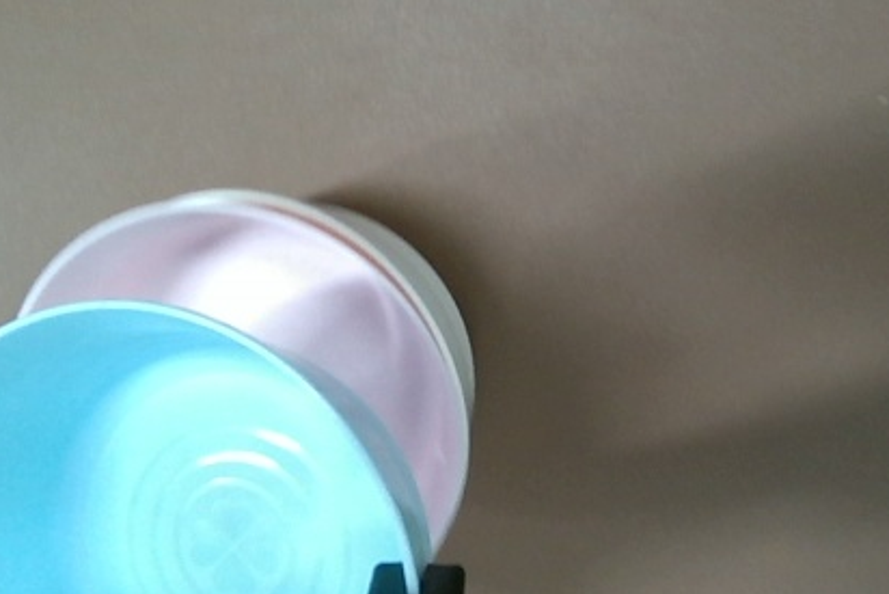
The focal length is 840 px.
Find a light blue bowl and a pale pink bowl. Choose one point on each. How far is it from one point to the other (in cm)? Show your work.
Light blue bowl: at (124, 502), depth ≈ 19.7 cm
Pale pink bowl: at (307, 277), depth ≈ 24.1 cm
Difference in the image plane ≈ 6.5 cm
Depth difference = 24.1 - 19.7 = 4.4 cm
Total distance = sqrt(difference in the image plane^2 + depth difference^2) = sqrt(6.5^2 + 4.4^2) = 7.8 cm
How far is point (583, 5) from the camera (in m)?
0.213
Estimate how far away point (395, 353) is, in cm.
23.7
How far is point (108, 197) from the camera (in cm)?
26.9
